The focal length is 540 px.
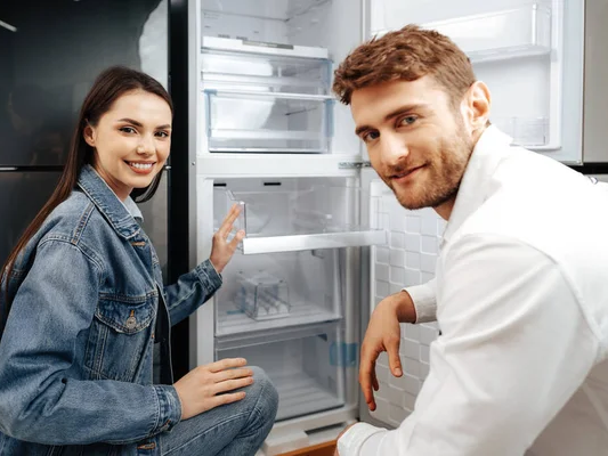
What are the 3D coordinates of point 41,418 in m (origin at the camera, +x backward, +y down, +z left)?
(-0.95, 0.33, 0.46)

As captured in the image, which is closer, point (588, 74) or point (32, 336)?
point (32, 336)

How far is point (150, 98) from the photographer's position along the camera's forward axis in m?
1.26

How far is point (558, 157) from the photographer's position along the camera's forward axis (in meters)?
1.43

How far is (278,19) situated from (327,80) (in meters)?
0.36

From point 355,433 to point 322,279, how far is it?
1165mm

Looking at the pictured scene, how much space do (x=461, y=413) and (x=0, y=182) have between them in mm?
1240

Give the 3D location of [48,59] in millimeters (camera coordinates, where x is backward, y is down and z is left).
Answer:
(-1380, -425, 645)

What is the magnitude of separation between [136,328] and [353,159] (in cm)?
100

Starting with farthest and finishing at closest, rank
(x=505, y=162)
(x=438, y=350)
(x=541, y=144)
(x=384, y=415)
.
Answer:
1. (x=384, y=415)
2. (x=541, y=144)
3. (x=505, y=162)
4. (x=438, y=350)

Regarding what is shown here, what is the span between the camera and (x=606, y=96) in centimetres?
142

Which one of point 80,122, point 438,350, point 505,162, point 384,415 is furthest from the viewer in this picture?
point 384,415

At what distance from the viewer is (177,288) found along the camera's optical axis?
1528 mm

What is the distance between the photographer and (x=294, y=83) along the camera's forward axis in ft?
6.43

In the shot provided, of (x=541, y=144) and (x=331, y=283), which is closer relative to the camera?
(x=541, y=144)

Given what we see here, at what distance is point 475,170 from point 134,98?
2.55ft

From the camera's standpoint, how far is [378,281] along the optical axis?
1.82 meters

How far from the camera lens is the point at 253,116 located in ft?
6.63

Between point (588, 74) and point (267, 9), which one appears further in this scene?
point (267, 9)

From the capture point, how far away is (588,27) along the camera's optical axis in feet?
4.56

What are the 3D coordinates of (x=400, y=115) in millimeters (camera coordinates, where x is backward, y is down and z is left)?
(-874, -182, -157)

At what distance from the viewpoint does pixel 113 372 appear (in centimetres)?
111

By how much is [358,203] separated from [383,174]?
98 cm
